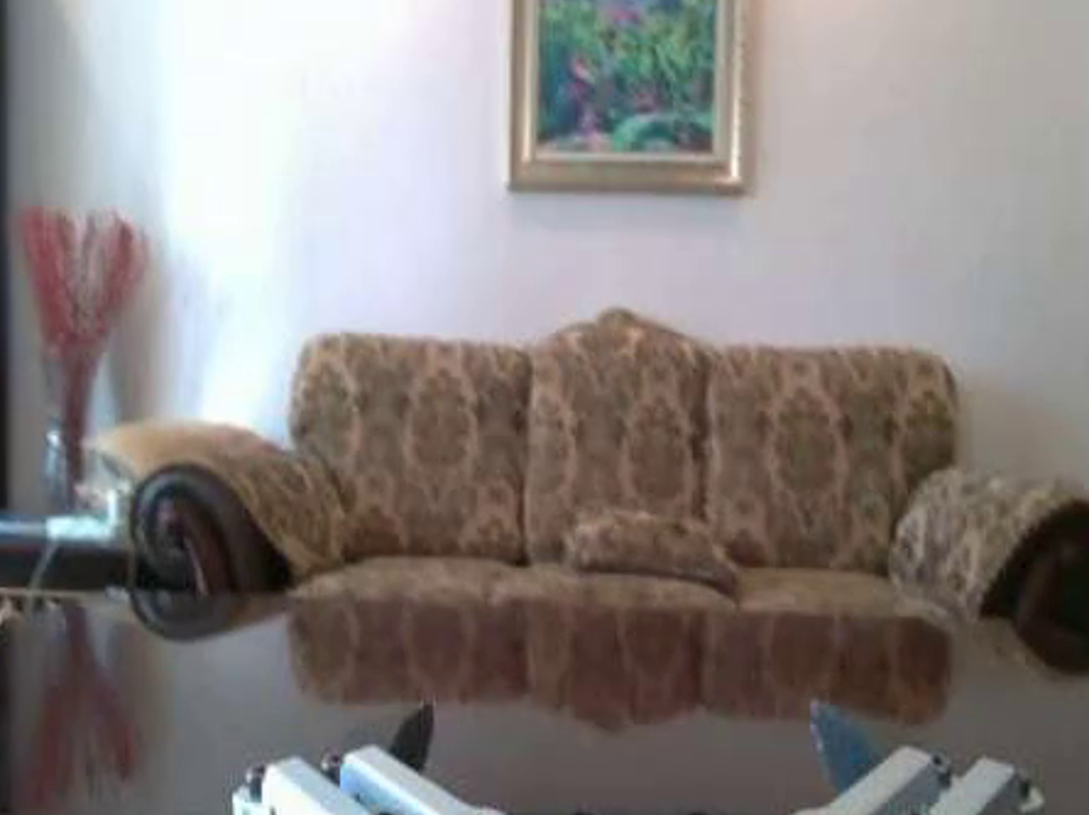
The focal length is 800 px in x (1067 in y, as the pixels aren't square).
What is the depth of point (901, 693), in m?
0.99
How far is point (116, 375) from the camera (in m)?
2.81
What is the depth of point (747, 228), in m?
2.72
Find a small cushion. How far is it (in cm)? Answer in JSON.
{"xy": [610, 542], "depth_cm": 196.2}
